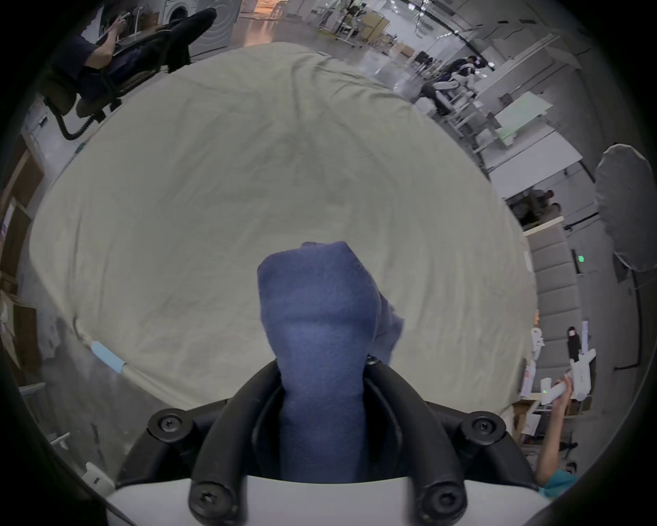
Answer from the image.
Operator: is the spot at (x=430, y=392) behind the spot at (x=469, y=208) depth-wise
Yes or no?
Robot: No.
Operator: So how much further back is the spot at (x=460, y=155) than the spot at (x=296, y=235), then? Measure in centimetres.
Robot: 40.0cm.
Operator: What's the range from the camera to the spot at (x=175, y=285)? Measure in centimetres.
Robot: 16.1cm.
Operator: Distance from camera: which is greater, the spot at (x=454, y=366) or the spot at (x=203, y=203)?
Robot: The spot at (x=454, y=366).
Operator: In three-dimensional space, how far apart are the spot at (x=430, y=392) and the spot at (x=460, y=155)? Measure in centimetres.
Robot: 86.5cm.
